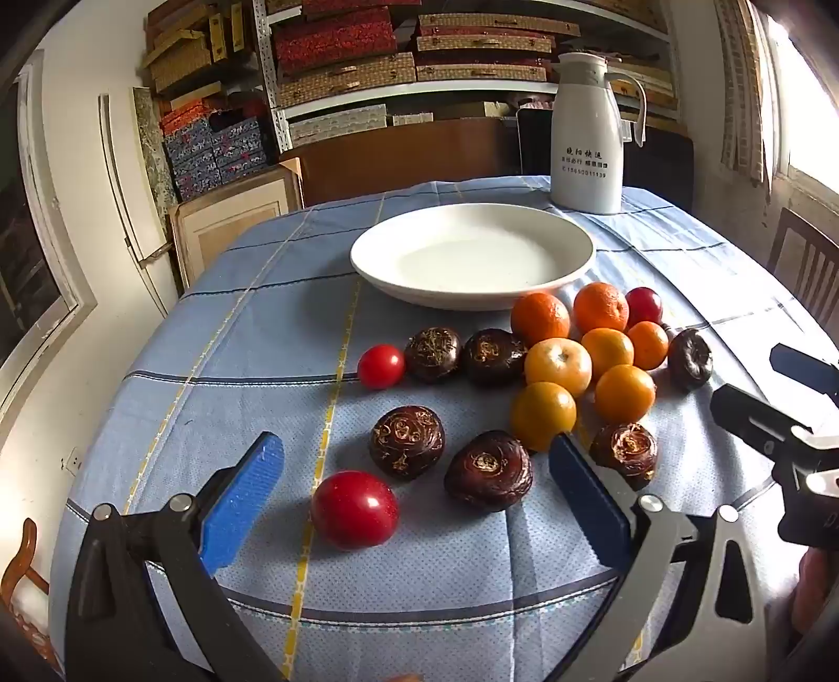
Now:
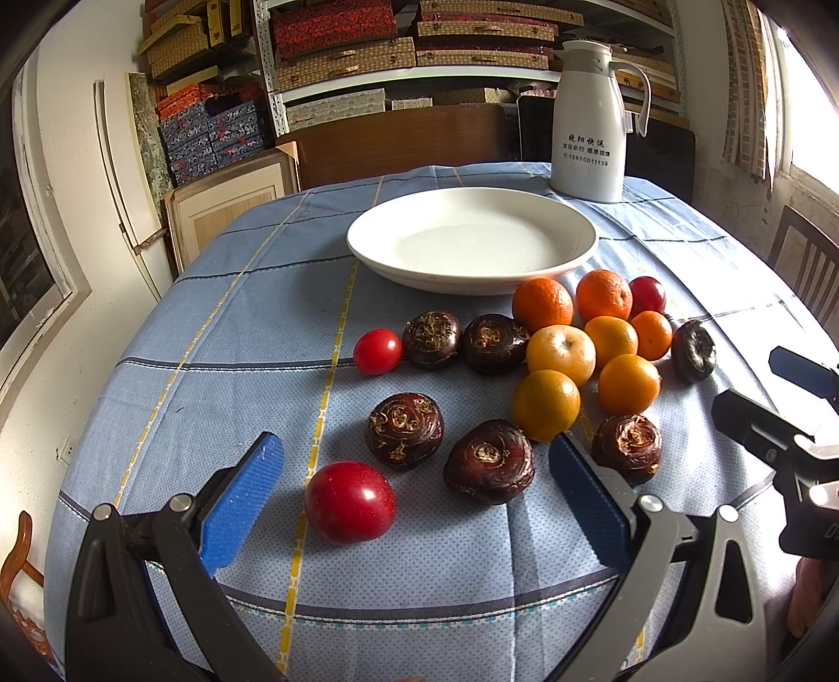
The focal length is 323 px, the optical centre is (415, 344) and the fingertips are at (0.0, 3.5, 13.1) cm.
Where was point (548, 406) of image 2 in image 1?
[545, 416]
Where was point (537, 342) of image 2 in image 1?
[535, 355]
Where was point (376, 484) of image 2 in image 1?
[379, 493]
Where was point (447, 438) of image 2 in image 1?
[448, 449]
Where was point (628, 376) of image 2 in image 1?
[624, 385]
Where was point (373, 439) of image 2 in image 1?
[377, 450]
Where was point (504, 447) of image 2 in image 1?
[502, 456]
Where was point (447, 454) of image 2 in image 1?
[448, 463]
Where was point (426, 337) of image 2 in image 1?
[427, 352]
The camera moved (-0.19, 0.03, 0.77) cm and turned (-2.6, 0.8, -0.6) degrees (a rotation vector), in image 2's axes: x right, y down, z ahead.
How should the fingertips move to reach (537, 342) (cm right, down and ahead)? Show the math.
Same point in image 1: (535, 355)
Lens distortion: small
With the camera's turn undone = (535, 355) rotated by (2.6, -0.8, 0.6) degrees = (530, 342)
Shift in x = 530 - 537 = -7 px, too small to triangulate
Estimated depth ~ 17.8 cm
Right of the camera ~ 7.1 cm
Down from the camera ~ -0.1 cm
From the fingertips = (right, down, depth) - fingertips = (7.1, -0.1, 17.8) - (0.0, 3.5, 13.1) = (7.1, -3.6, 4.7) cm
Would closing now pinch that exact spot? no
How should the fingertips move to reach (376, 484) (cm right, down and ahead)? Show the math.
Same point in image 1: (379, 493)
Lens distortion: too large to triangulate
Estimated depth ~ 12.4 cm
Right of the camera ~ -1.6 cm
Down from the camera ~ 5.8 cm
From the fingertips = (right, down, depth) - fingertips = (-1.6, 5.8, 12.4) - (0.0, 3.5, 13.1) = (-1.6, 2.3, -0.7) cm
Would closing now pinch that exact spot? no
